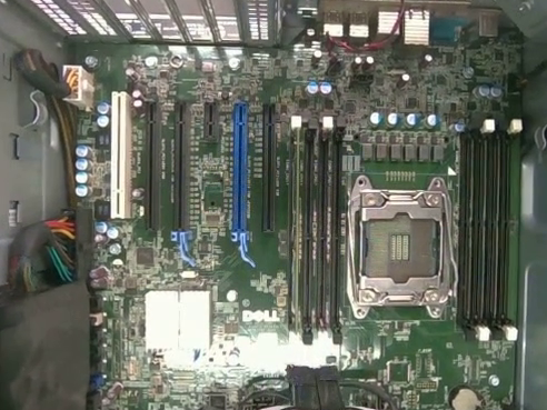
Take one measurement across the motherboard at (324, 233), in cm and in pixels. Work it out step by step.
Real size ~ 30.7 cm
Edges: (95, 242), (517, 227)
Size in the image = sqrt((517 - 95)**2 + (242 - 227)**2) = 422 px
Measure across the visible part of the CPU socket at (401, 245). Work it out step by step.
Real size ~ 8.4 cm
Edges: (401, 190), (401, 306)
Size in the image = 306 - 190 = 116 px
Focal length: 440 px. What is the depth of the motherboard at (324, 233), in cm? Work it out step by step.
Depth = focal length * real size / size in the image = 440 * 30.7 / 422 = 32.0 cm
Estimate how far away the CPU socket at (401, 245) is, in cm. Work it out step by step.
Depth = focal length * real size / size in the image = 440 * 8.4 / 116 = 31.9 cm
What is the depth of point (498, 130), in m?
0.311
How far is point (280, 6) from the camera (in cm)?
25.5
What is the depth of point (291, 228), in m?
0.318
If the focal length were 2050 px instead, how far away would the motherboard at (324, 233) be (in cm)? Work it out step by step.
Depth = focal length * real size / size in the image = 2050 * 30.7 / 422 = 149.1 cm
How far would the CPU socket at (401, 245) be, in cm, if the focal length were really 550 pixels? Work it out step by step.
Depth = focal length * real size / size in the image = 550 * 8.4 / 116 = 39.8 cm
